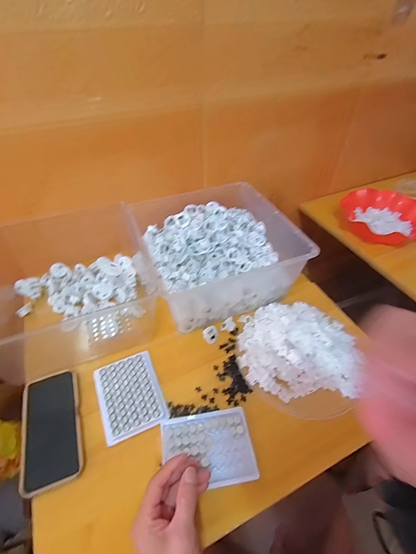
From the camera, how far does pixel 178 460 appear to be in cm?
35.1

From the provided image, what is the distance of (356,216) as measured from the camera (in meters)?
0.812

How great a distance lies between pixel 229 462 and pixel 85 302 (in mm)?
389

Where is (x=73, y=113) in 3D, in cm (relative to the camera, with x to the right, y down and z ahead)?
(-23.5, -28.7, 50.1)

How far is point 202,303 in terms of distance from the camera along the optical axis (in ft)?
1.761

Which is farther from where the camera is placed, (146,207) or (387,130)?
(387,130)

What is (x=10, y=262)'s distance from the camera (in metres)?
0.596

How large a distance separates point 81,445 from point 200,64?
2.173 ft

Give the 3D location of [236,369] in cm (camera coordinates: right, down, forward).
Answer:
(5.0, 16.1, 49.9)

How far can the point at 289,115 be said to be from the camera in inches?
28.00

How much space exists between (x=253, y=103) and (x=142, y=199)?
0.360 meters

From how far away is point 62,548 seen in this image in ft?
1.140

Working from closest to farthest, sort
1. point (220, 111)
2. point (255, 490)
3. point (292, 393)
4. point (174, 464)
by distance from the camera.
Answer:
point (174, 464) → point (255, 490) → point (292, 393) → point (220, 111)

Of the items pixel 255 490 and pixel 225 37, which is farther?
pixel 225 37

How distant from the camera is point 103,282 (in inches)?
24.08

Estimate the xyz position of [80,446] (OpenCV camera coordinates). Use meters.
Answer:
(-0.183, 0.244, 0.412)

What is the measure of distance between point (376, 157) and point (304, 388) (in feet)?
4.398

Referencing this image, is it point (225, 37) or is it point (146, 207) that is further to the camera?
point (146, 207)

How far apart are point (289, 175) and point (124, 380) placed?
69.9 centimetres

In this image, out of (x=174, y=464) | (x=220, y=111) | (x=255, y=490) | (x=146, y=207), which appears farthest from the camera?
(x=220, y=111)

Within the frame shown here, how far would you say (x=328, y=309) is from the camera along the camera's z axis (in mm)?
604

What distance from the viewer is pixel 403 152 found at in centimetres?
126.8

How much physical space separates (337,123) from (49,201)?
2.302 feet
